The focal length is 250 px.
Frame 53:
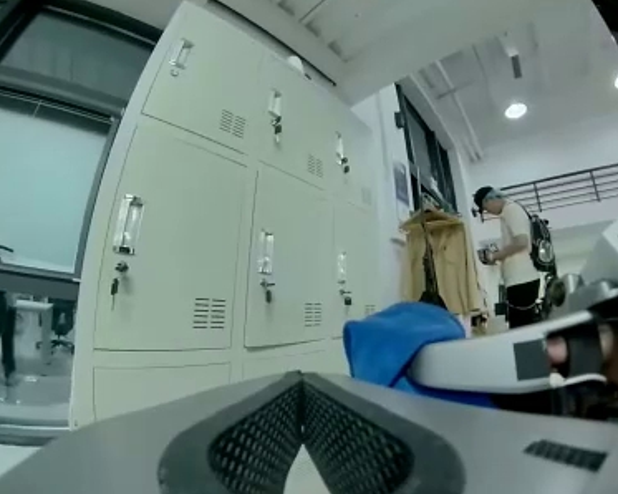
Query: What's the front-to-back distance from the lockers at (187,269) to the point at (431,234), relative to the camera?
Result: approximately 129.3 centimeters
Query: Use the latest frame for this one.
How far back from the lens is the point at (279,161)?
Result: approximately 66.1 centimeters
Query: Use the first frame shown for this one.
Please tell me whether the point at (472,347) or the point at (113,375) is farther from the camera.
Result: the point at (113,375)
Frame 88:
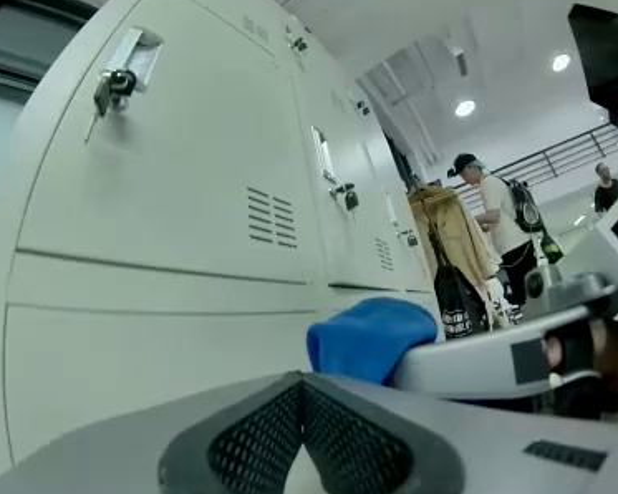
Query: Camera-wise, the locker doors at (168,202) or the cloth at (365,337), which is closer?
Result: the cloth
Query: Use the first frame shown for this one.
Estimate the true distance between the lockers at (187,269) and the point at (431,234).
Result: approximately 172.9 centimeters
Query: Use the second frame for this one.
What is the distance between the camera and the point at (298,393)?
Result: approximately 9.8 centimeters
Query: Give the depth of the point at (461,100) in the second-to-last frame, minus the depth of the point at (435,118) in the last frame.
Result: -85.9 centimeters
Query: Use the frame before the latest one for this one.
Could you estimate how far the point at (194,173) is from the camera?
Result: approximately 49.1 centimeters
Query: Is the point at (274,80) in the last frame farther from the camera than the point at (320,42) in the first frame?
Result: nope
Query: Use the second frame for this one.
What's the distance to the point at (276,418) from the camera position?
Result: approximately 8.4 centimeters
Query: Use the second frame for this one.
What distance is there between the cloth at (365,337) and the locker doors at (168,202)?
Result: approximately 17.7 centimeters
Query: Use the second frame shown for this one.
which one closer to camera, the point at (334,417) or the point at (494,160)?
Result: the point at (334,417)
